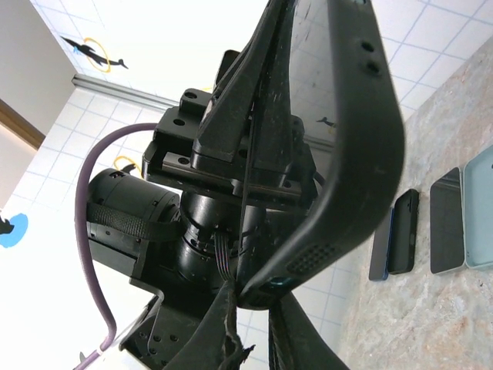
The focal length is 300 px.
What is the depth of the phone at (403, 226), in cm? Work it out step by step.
Actual size: about 15.1 cm
Opposite edges: (400, 273), (406, 191)
Size in the image = sqrt((406 - 400)^2 + (273 - 191)^2) = 82 px
Depth = focal length * actual size / size in the image = 300 * 15.1 / 82 = 55.2 cm
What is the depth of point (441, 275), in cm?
40.5
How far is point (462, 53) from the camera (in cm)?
51.4
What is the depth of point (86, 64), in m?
0.884
